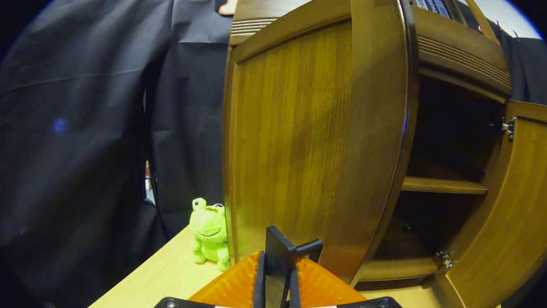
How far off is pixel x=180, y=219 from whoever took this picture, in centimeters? 74.2
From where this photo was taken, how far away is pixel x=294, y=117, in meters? 0.170
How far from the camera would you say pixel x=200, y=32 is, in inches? 24.9
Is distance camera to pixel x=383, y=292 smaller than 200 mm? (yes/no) no
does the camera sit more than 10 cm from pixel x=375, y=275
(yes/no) yes
